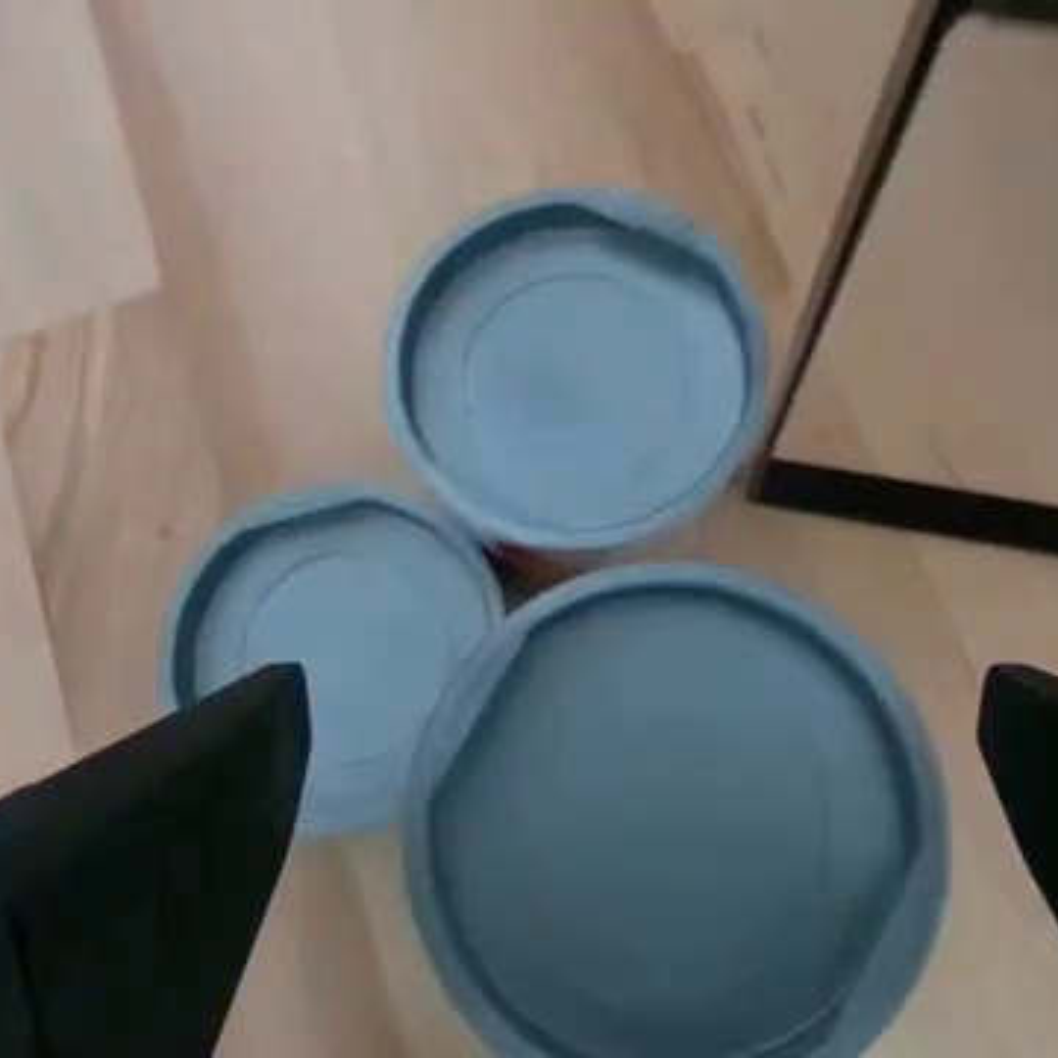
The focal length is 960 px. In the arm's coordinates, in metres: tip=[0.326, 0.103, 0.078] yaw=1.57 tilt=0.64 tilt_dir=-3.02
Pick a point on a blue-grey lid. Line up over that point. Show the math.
Blue-grey lid: pixel (677, 818)
Where the gripper would land: (661, 712)
Offset right in the picture ≈ 0.002 m
Offset up in the picture ≈ -0.013 m
Picture right, in the arm's axes = (cos(yaw), sin(yaw)) = (cos(1.57), sin(1.57)) = (0.001, 1.000)
Picture up, in the arm's axes = (-sin(yaw), cos(yaw)) = (-1.000, 0.001)
Move = offset right * picture right + offset up * picture up = 0.002 * (0.001, 1.000) + (-0.013) * (-1.000, 0.001) = (0.013, 0.002) m
Target = tip + move = (0.326, 0.103) + (0.013, 0.002) = (0.339, 0.105) m
Distance to move = sqrt(0.013^2 + 0.002^2) = 0.013 m
Lined up before the move (within 0.02 m)? 0.013 < 0.02, so yes
